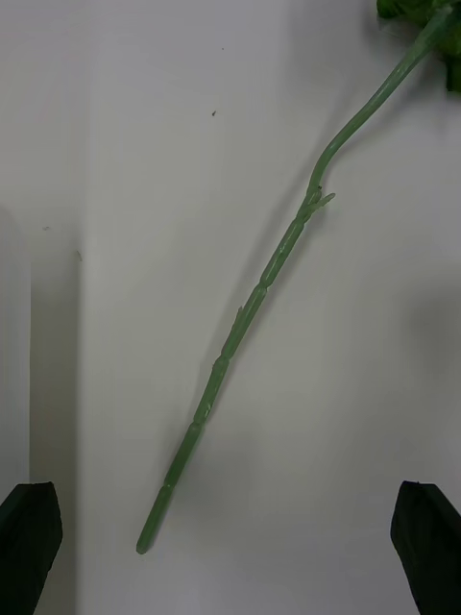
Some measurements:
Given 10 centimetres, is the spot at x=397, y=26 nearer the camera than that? Nope.
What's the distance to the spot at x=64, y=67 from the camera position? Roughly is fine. 17 centimetres.
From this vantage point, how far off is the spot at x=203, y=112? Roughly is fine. 17 centimetres.
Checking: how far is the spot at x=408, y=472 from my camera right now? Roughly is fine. 16 centimetres.
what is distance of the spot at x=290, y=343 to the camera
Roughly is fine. 17 centimetres.
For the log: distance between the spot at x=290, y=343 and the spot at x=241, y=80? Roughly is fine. 12 centimetres.
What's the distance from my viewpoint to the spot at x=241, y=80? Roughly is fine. 17 centimetres.
